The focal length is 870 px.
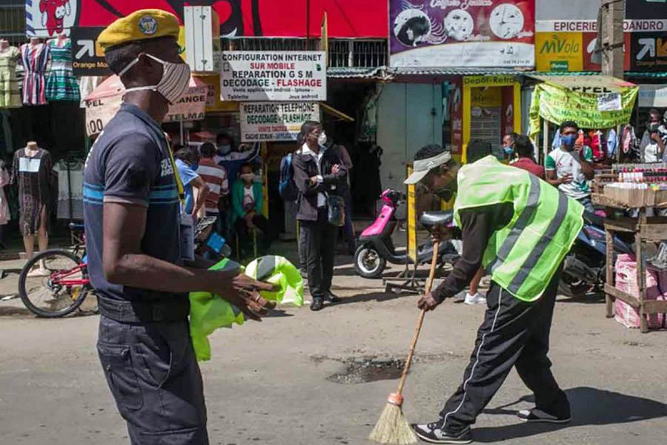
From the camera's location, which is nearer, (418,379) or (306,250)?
(418,379)

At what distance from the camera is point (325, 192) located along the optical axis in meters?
9.07

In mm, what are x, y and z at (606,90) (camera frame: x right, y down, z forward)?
(3728, -1806, 11875)

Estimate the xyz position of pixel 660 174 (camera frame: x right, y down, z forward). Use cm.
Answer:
(301, -44, 801)

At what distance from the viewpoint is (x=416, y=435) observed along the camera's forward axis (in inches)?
196

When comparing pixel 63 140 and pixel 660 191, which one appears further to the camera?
pixel 63 140

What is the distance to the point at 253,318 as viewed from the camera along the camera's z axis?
2.84 metres

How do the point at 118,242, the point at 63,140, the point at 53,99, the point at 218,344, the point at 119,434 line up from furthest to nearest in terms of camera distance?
the point at 63,140 → the point at 53,99 → the point at 218,344 → the point at 119,434 → the point at 118,242

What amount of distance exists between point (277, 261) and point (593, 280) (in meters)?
6.75

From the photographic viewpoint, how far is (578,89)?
1189 centimetres

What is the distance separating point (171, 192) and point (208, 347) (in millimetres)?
648

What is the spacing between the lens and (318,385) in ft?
20.5

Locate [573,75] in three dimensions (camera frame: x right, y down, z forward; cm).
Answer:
(360, -220, 1303)

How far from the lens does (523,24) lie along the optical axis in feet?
43.0

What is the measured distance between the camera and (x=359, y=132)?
14.2 meters

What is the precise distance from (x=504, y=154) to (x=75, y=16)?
21.8 ft

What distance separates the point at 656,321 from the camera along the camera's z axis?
25.5 feet

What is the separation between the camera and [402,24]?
13023 millimetres

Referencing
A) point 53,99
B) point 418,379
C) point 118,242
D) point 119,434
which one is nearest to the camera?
point 118,242

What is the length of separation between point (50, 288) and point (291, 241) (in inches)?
198

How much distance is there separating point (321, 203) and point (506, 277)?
435cm

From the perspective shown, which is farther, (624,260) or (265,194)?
(265,194)

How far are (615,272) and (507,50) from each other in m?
5.54
